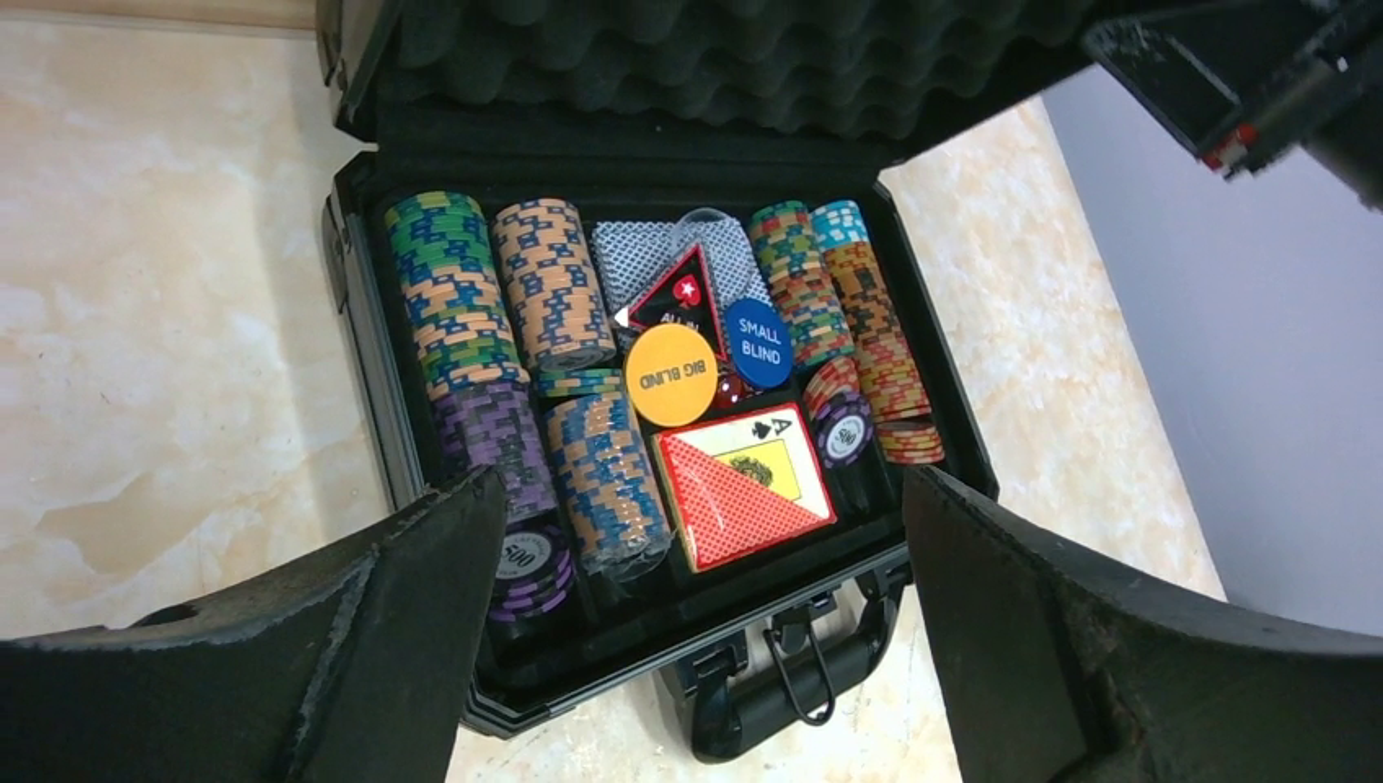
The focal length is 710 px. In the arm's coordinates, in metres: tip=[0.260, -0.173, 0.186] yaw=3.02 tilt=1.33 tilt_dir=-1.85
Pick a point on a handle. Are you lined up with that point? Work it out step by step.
Handle: pixel (741, 713)
Where the gripper would land, going straight down: (474, 586)
Gap right in the picture ≈ 0.120 m
Gap up in the picture ≈ -0.048 m
Picture right, in the arm's axes = (cos(yaw), sin(yaw)) = (cos(3.02), sin(3.02)) = (-0.993, 0.121)
Picture up, in the arm's axes = (-sin(yaw), cos(yaw)) = (-0.121, -0.993)
Move = gap right · picture right + gap up · picture up = 0.120 · (-0.993, 0.121) + (-0.048) · (-0.121, -0.993) = (-0.113, 0.062) m
Target = tip + move = (0.260, -0.173) + (-0.113, 0.062) = (0.147, -0.111) m
Length of the move = √((-0.113)² + 0.062²) = 0.129 m
Lined up (within 0.02 m)? 0.129 ≥ 0.02, so no
